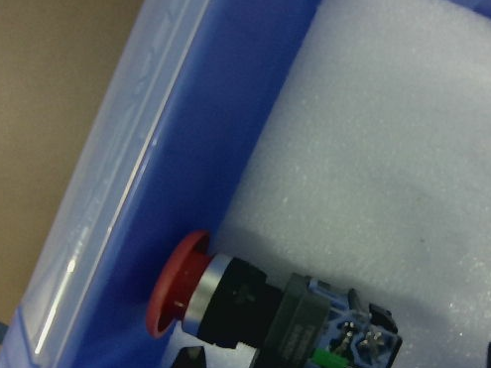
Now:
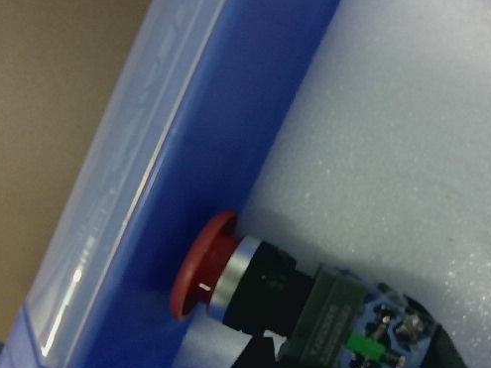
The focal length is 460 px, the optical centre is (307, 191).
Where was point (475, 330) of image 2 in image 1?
[447, 327]
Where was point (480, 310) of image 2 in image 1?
[452, 308]
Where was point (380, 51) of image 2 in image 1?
[352, 62]
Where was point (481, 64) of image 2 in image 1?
[449, 73]
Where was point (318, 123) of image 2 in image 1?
[295, 131]
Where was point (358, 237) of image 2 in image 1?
[334, 239]
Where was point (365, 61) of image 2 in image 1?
[338, 71]
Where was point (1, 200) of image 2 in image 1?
out of view
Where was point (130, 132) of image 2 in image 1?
[112, 144]
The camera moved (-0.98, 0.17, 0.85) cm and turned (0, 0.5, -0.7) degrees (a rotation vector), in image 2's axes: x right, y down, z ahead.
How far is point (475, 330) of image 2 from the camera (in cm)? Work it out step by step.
In image 1: (447, 327)
Lens distortion: small
Corrected for the turn = (447, 327) rotated by (0, -0.5, 0.7) degrees = (441, 328)
Shift in x = 441 - 475 = -34 px
Pixels from centre = 441 - 307 = 134 px
Depth = (focal length * move right - pixels from centre * move ahead) / shift = (460 * (-0.98) - 134 * 0.85) / (-34) = (-450.8 - 113.9) / (-34) = -564.7 / (-34) = 16.6 cm
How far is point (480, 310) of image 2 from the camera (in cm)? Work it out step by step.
In image 1: (452, 308)
Lens distortion: small
Corrected for the turn = (452, 308) rotated by (0, -0.5, 0.7) degrees = (446, 309)
Shift in x = 446 - 480 = -34 px
Pixels from centre = 446 - 307 = 139 px
Depth = (focal length * move right - pixels from centre * move ahead) / shift = (460 * (-0.98) - 139 * 0.85) / (-34) = (-450.8 - 118.15) / (-34) = -568.95 / (-34) = 16.7 cm
